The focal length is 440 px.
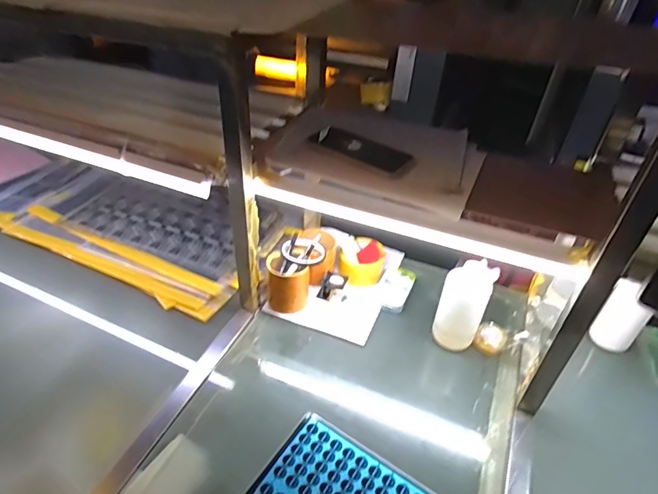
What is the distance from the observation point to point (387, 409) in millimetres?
723

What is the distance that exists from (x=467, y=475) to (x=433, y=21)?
1.926 metres

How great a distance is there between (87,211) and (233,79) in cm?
72.4

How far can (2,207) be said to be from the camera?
1185mm

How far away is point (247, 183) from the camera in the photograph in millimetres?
670

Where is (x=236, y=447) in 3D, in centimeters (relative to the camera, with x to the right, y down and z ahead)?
(-13.8, 29.8, 64.3)

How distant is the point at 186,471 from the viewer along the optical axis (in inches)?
24.28

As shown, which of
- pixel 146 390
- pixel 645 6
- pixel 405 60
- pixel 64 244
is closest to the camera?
pixel 64 244

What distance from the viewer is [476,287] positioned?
739mm

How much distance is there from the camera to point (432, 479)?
2.084ft

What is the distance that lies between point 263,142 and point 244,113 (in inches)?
4.83

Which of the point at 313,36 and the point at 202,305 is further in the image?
the point at 202,305

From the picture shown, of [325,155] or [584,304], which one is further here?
[325,155]

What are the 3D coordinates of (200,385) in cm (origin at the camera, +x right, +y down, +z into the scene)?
(-21.7, 23.3, 72.5)

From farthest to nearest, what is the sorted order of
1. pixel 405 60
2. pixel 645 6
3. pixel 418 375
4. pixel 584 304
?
pixel 645 6
pixel 405 60
pixel 418 375
pixel 584 304

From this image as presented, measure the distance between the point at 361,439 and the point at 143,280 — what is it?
0.552 m

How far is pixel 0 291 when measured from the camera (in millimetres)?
1134

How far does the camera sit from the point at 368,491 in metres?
0.606

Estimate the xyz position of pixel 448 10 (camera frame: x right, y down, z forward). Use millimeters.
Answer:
(537, -1068, 2020)

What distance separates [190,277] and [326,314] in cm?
29.8

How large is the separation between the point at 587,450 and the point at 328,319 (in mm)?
569

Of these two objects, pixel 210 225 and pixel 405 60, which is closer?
pixel 210 225

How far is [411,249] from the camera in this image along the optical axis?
1.016m
